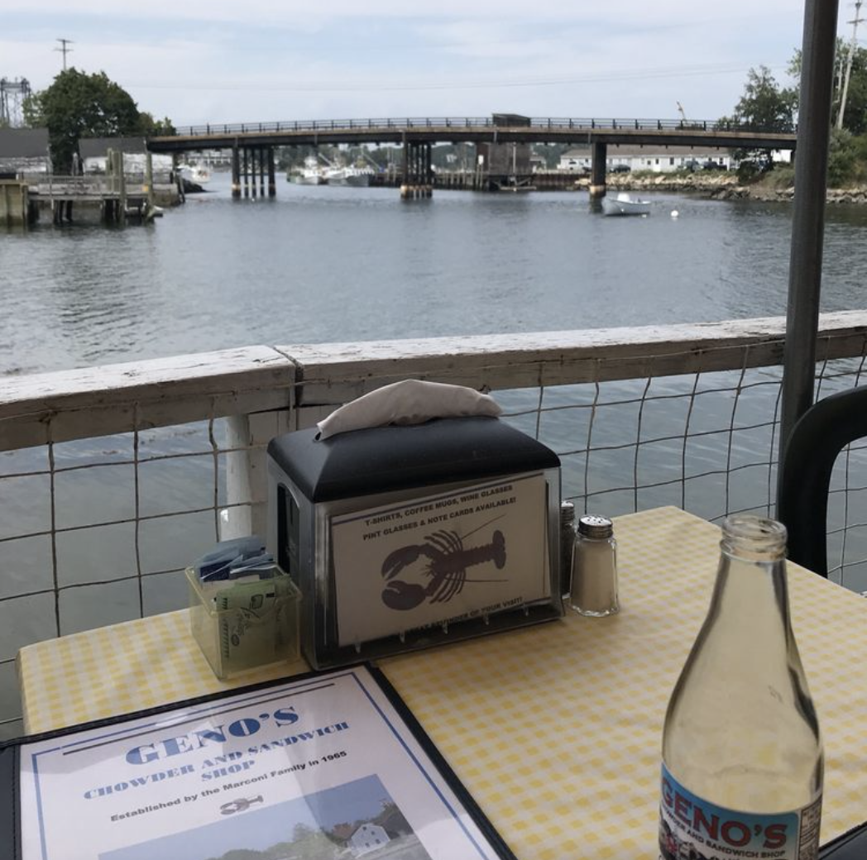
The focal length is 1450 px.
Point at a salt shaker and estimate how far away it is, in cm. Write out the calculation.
Position in the image: (595, 568)
Edges: (594, 615), (595, 516)
Apparent span = sqrt((595 - 594)^2 + (615 - 516)^2) = 99 px
True span: about 7.2 cm
Distance from the camera = focal length * true span / apparent span = 1450 * 7.2 / 99 = 105.5 cm
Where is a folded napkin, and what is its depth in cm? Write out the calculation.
Position in the image: (407, 407)
Edges: (317, 426), (490, 396)
Apparent span = sqrt((490 - 317)^2 + (426 - 396)^2) = 176 px
True span: about 12.7 cm
Distance from the camera = focal length * true span / apparent span = 1450 * 12.7 / 176 = 104.6 cm
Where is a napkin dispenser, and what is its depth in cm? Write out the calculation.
Position in the image: (414, 535)
Edges: (268, 545), (557, 524)
Apparent span = sqrt((557 - 268)^2 + (545 - 524)^2) = 290 px
True span: about 20.8 cm
Distance from the camera = focal length * true span / apparent span = 1450 * 20.8 / 290 = 104.0 cm
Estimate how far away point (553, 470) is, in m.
1.045
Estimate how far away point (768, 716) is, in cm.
101.9
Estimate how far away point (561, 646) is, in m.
1.043
